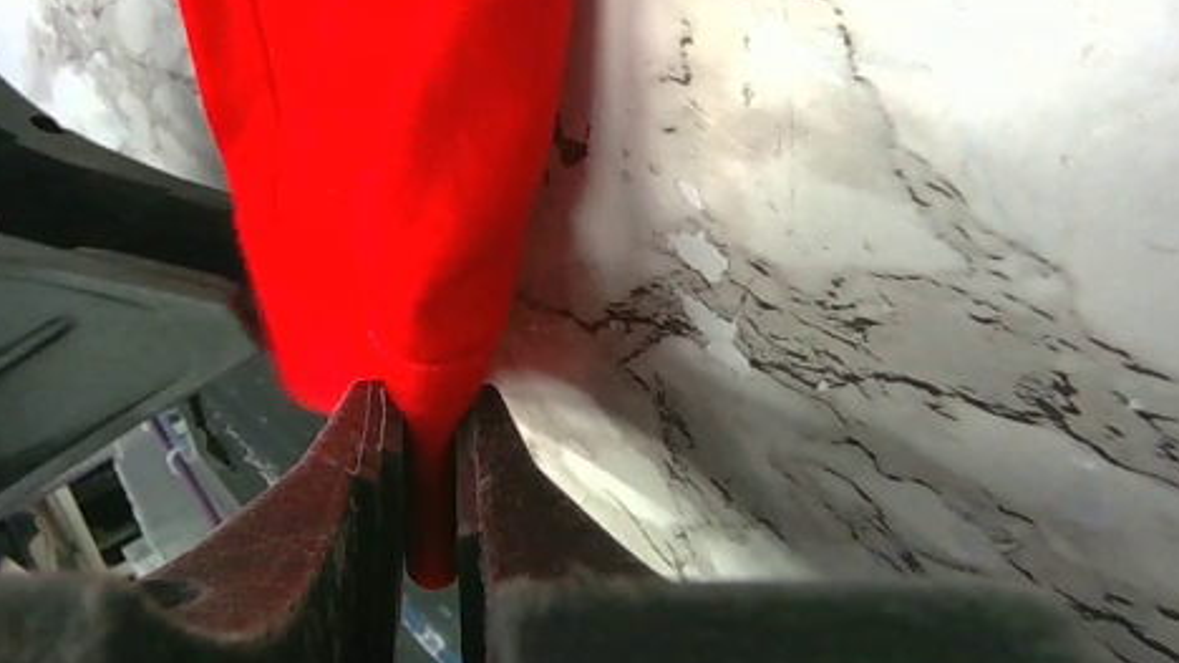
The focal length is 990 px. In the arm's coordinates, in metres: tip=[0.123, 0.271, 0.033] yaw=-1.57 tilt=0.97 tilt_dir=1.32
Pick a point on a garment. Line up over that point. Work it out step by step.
Garment: at (414, 132)
Where the gripper would land: (553, 347)
Gap right in the picture ≈ 0.002 m
Gap up in the picture ≈ 0.049 m
Picture right, in the arm's axes = (cos(yaw), sin(yaw)) = (cos(-1.57), sin(-1.57)) = (0.001, -1.000)
Picture up, in the arm's axes = (-sin(yaw), cos(yaw)) = (1.000, 0.001)
Move = gap right × picture right + gap up × picture up = 0.002 × (0.001, -1.000) + 0.049 × (1.000, 0.001) = (0.049, -0.002) m
Goal = tip + move = (0.123, 0.271) + (0.049, -0.002) = (0.172, 0.269) m
Length of the move = √(0.049² + (-0.002)²) = 0.049 m
Lined up to begin with (within 0.02 m)? 0.049 ≥ 0.02, so no
